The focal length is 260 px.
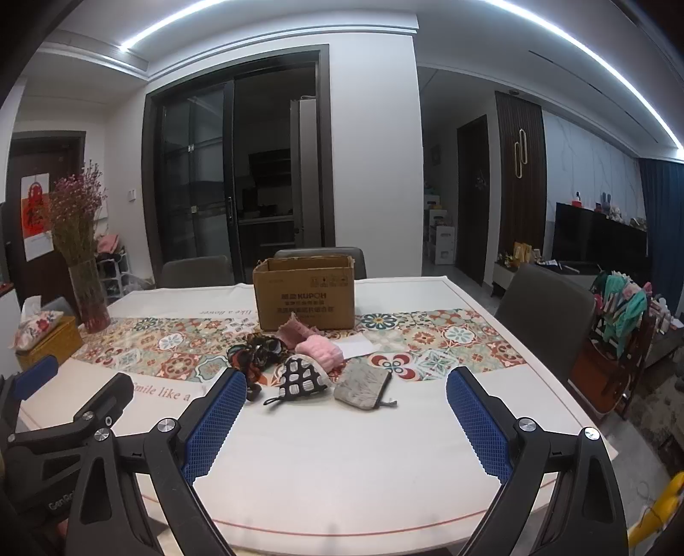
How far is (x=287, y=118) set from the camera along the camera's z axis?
3.083 meters

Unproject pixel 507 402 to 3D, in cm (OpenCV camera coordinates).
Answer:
(27.2, 18.1, 35.8)

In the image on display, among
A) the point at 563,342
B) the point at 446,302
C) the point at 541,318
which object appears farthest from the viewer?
the point at 446,302

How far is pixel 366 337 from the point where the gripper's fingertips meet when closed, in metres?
0.463

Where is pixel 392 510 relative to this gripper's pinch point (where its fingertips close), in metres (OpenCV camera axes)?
(0.051, 0.207, 0.091)

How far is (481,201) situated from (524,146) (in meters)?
0.931

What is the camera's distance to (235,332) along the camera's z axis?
0.618 metres

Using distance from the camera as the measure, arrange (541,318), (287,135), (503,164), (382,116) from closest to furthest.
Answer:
(541,318) < (382,116) < (503,164) < (287,135)

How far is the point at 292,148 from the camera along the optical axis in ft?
5.614

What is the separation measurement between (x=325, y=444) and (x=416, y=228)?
1.570 meters

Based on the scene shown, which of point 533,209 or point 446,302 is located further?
point 533,209

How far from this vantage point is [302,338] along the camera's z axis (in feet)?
1.769

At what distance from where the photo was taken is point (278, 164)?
3.415 metres

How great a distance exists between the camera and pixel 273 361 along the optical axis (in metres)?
0.494

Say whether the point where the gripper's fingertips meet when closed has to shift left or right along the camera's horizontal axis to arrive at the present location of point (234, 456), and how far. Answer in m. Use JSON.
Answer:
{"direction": "left", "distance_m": 0.155}

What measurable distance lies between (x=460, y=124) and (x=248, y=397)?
392.6 cm

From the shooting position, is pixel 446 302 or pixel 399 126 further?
pixel 399 126

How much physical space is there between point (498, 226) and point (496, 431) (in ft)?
9.568

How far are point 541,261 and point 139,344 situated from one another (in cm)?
317.2

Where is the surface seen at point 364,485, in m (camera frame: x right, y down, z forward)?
(0.023, 0.229, 0.256)

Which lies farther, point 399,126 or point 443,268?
point 443,268

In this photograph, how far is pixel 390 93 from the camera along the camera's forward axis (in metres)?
1.328

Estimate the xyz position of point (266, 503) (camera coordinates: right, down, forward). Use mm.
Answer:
(-93, 245, 227)

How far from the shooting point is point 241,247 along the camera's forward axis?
6.142 ft

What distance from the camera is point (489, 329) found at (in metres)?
0.583

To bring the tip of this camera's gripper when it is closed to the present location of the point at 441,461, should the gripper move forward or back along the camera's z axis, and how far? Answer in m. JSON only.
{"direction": "forward", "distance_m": 0.149}

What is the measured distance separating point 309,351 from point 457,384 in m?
0.386
